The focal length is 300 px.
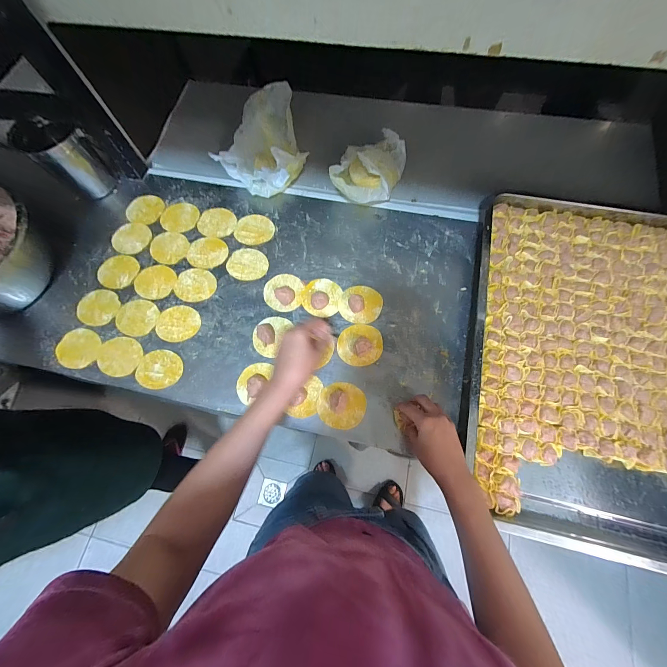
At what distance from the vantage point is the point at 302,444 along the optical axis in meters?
1.238

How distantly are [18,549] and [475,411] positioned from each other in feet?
2.731

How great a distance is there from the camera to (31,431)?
57.8 cm

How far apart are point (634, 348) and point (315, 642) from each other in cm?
61.4

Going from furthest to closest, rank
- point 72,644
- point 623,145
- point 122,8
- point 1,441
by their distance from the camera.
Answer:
point 623,145, point 1,441, point 122,8, point 72,644

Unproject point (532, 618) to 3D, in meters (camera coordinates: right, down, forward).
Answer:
(0.198, 0.283, 0.299)

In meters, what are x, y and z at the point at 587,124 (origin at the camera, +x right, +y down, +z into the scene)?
(0.535, -0.441, 0.633)

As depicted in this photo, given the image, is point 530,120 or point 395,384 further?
point 530,120

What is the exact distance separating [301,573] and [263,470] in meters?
1.135

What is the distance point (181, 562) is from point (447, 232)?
0.656 m

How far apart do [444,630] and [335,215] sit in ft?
2.094

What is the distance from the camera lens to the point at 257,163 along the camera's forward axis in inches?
27.34

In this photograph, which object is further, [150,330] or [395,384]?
[150,330]

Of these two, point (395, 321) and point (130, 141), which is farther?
point (130, 141)

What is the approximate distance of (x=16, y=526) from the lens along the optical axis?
1.684 feet

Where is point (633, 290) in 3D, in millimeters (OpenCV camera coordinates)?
(522, -75, 523)

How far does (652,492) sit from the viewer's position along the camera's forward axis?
45.0cm

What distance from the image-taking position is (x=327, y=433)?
1.242 meters

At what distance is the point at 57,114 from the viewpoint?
21.65 inches

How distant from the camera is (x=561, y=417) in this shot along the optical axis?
461 millimetres

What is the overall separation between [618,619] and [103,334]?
1740mm

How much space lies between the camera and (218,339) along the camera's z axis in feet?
1.863

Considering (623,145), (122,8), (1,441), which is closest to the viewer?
(122,8)
